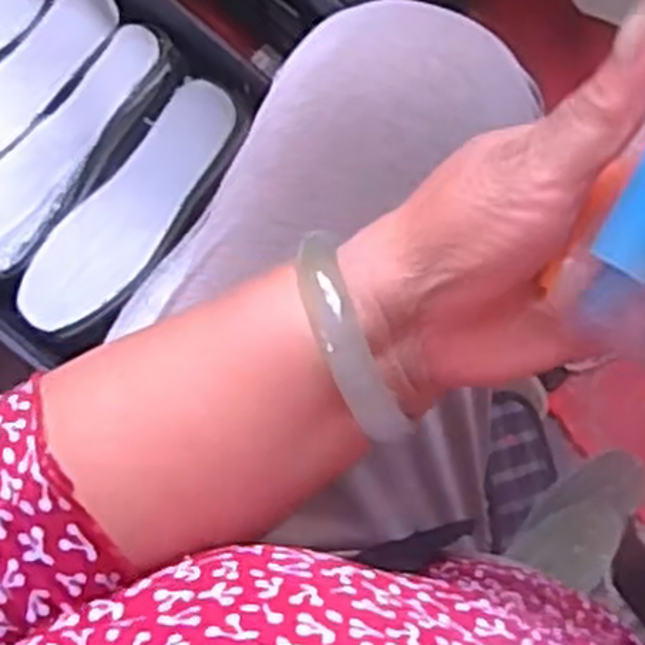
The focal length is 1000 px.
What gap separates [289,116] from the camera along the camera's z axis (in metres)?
0.394

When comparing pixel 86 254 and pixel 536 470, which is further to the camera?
pixel 536 470

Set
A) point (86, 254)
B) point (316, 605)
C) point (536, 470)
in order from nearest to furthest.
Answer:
point (316, 605) < point (86, 254) < point (536, 470)

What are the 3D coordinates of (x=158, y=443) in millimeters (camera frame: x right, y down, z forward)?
(-49, 37, 305)

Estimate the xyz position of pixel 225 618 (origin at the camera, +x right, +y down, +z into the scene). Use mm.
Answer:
(-26, 79, 271)

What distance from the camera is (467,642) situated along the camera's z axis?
0.289 metres

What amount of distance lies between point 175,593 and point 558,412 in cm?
61.1

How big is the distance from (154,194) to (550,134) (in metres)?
0.509

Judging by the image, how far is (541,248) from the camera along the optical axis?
0.288m

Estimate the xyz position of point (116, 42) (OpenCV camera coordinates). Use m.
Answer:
(-0.163, -0.221, 0.791)

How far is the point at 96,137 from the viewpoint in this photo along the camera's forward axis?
776mm

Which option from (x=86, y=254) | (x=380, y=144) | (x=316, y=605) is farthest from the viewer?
(x=86, y=254)

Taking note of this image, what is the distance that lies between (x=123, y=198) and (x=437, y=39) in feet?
1.353

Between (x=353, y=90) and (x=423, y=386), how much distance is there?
131mm

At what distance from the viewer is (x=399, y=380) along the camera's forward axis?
0.317 meters

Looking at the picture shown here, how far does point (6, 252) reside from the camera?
76.6 cm

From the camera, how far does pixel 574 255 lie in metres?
0.299

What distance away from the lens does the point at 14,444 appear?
0.313 metres

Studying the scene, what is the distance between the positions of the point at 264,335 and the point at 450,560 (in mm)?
162

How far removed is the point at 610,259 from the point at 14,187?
0.587 meters

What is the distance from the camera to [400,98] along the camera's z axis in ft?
1.257

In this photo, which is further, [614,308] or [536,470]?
[536,470]
